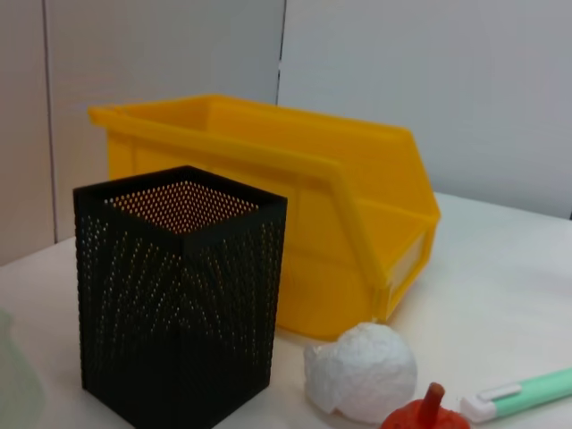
Quick one: depth of the pen holder @ (x=180, y=296)? Use a full sentence.
By my estimate, the pen holder @ (x=180, y=296) is 0.220 m from the camera.

What's farther from the viewpoint: point (x=523, y=182) or the trash can @ (x=295, y=206)? Use a full sentence.
Of the two, point (x=523, y=182) and the trash can @ (x=295, y=206), the farther is point (x=523, y=182).

Could you check which is nearer to the camera, the paper ball @ (x=362, y=370) or point (x=50, y=162)? Use a full sentence.
In the comparison between the paper ball @ (x=362, y=370) and point (x=50, y=162), the closer to the camera is the paper ball @ (x=362, y=370).

I'd like the distance from the camera to point (x=461, y=71). Use a full sentence.
Point (x=461, y=71) is at a depth of 0.670 m.

What is the depth separation between point (x=120, y=283) and point (x=210, y=189), the farther of the two? Use a full sentence.
Measured from the camera, point (x=210, y=189) sits behind point (x=120, y=283) by 0.051 m.

In this picture, how far from the camera is point (x=391, y=30)? Use a full sentence.
Seen from the camera, point (x=391, y=30) lies at a depth of 0.685 m.

what is distance between the trash can @ (x=295, y=206) and the paper ball @ (x=362, y=370)
Use a full sentence.
The actual distance between the trash can @ (x=295, y=206) and the paper ball @ (x=362, y=370) is close to 0.102 m.

